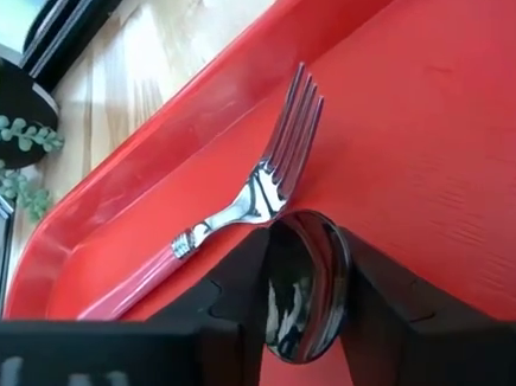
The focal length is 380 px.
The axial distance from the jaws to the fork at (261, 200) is 0.041 m.
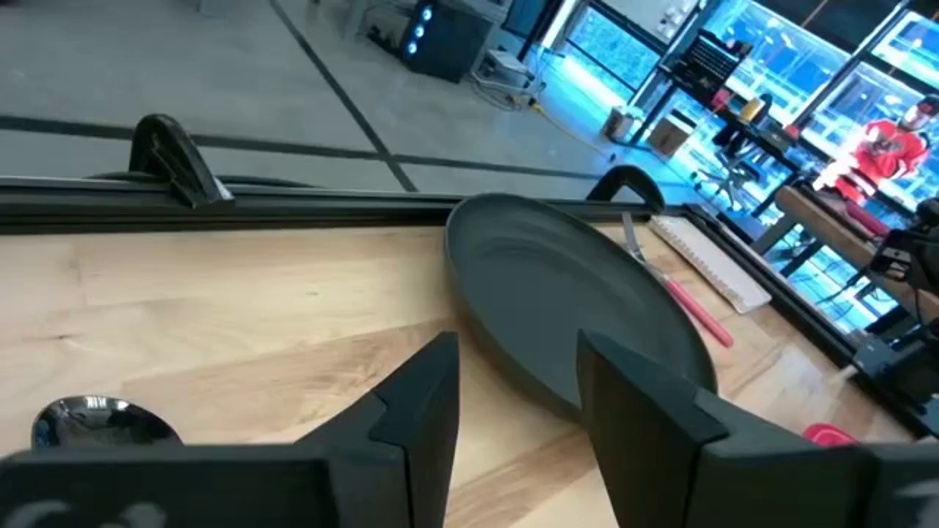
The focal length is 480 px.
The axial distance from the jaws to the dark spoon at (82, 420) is 0.045 m.
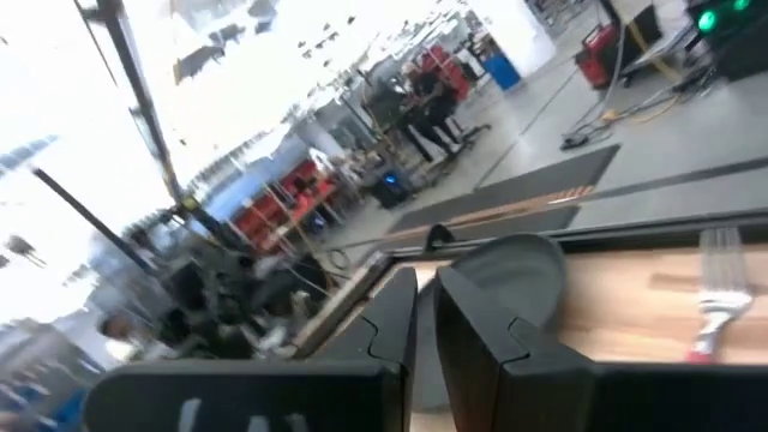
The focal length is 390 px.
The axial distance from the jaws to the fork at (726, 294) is 0.144 m.
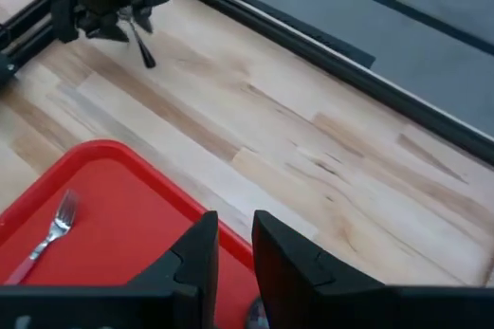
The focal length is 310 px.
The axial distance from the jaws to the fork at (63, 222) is 0.259 m.
